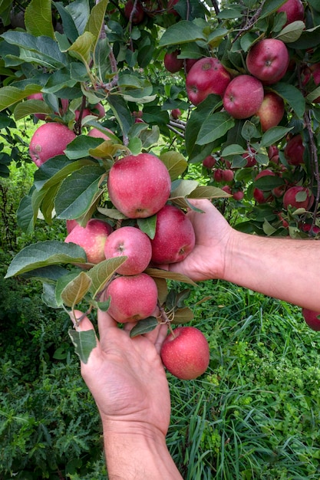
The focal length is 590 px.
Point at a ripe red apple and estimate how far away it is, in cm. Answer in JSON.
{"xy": [139, 185], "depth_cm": 72.4}
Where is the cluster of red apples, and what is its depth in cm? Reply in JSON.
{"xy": [143, 254], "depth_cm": 75.4}
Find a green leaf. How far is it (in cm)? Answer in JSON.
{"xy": [45, 256], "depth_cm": 71.4}
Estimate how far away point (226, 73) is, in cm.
91.1
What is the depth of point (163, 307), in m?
0.90
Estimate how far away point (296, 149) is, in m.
1.08
